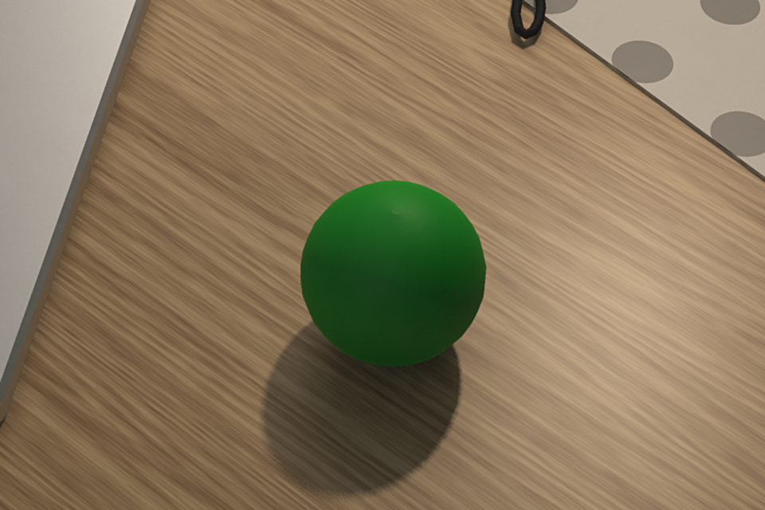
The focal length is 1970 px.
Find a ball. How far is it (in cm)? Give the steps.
Position in the image: (393, 273)
Edge pixels: (393, 180), (393, 366)
Apparent size = 366 - 180 = 186 px
Actual size ≈ 5.6 cm
Depth = focal length * actual size / apparent size = 1970 * 5.6 / 186 = 59.3 cm
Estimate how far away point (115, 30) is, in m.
0.691
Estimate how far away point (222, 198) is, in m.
0.657
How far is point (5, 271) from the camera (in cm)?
61.8
